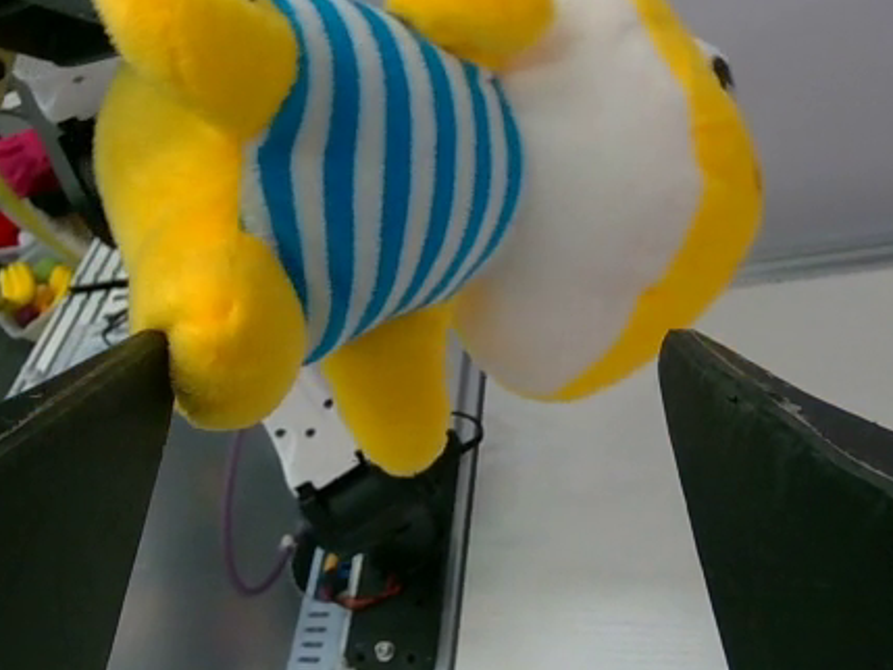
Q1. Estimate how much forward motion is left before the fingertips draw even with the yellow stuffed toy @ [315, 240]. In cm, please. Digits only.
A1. 1.0

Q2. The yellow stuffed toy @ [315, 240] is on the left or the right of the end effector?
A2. left

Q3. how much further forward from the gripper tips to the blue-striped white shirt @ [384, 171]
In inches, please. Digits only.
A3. 1.0

